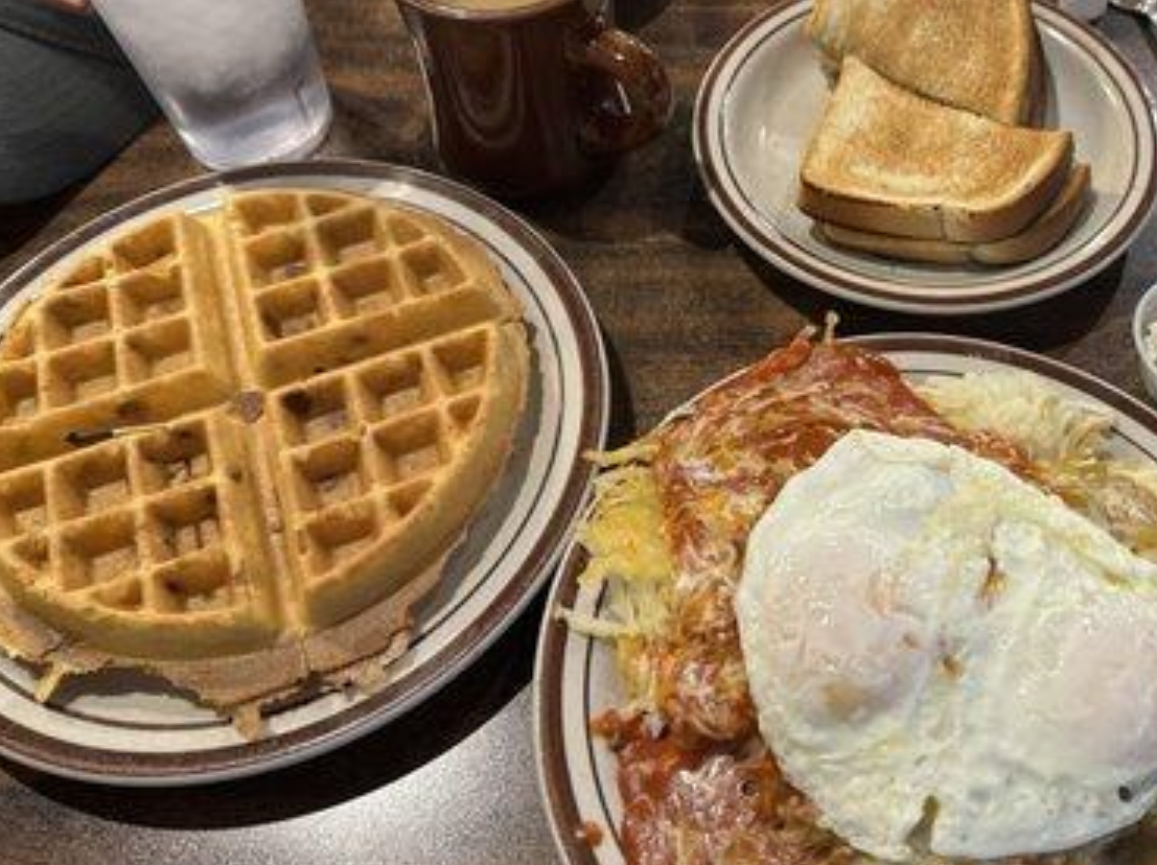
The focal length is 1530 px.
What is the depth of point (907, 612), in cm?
40.1
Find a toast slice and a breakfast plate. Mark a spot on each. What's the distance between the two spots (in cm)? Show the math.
Toast slice: at (923, 164), depth ≈ 57.3 cm
Breakfast plate: at (788, 111), depth ≈ 61.2 cm
Difference in the image plane ≈ 5.6 cm
Depth difference = 61.2 - 57.3 = 3.9 cm
Distance = √(difference in the image plane² + depth difference²) = √(5.6² + 3.9²) = 6.8 cm
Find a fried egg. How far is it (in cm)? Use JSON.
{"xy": [967, 656], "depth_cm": 40.1}
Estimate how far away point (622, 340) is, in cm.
54.9
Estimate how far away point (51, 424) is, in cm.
48.4
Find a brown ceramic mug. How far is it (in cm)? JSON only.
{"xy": [525, 54], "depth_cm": 52.1}
